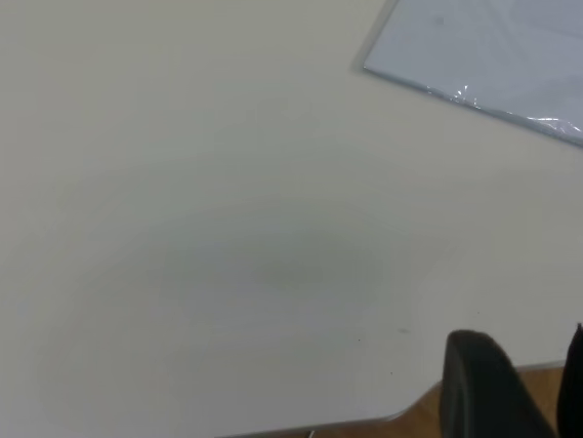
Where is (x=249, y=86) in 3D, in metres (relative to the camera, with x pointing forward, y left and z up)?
(0.553, 0.037, 0.116)

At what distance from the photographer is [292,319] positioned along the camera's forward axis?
18.16 inches

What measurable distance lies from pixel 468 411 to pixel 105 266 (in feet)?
1.38

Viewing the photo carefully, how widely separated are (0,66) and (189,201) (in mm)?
223

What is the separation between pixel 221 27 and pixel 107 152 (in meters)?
0.16

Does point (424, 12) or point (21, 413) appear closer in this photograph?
point (21, 413)

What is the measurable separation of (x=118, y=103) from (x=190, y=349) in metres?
0.23

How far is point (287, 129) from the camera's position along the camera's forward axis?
0.53 meters

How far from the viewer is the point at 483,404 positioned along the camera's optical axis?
0.10 m

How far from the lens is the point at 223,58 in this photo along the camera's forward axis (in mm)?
566

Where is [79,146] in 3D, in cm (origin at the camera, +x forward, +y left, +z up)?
(52.8, 17.7, 6.1)

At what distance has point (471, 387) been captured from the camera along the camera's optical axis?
0.10m

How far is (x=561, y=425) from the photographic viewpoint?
0.418ft

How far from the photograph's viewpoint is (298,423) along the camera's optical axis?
431 millimetres

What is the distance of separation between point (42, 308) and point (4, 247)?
0.06 meters

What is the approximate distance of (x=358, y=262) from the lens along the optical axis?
1.576ft

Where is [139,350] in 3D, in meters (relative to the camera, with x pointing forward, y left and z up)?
(0.453, 0.110, -0.095)

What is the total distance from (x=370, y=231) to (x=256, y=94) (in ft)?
0.53

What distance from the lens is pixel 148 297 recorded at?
0.47 meters
